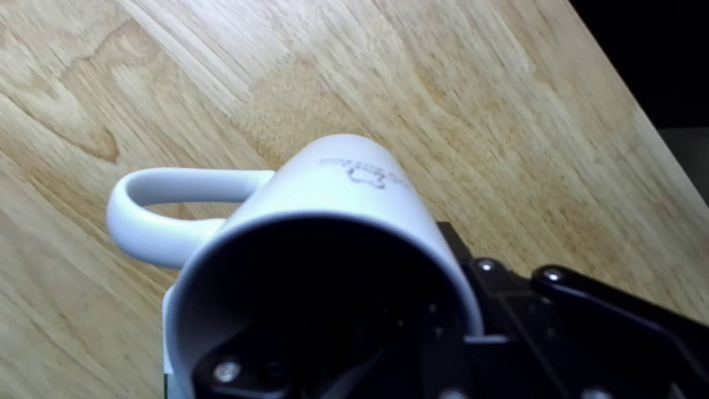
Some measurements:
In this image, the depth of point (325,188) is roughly 10.9 centimeters.
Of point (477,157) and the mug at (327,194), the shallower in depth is the mug at (327,194).
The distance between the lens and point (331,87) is 22.7 centimeters.
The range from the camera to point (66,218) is 22.5 centimeters.
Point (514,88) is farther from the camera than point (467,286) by 13.6 centimeters.
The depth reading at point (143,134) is 22.2 centimeters.
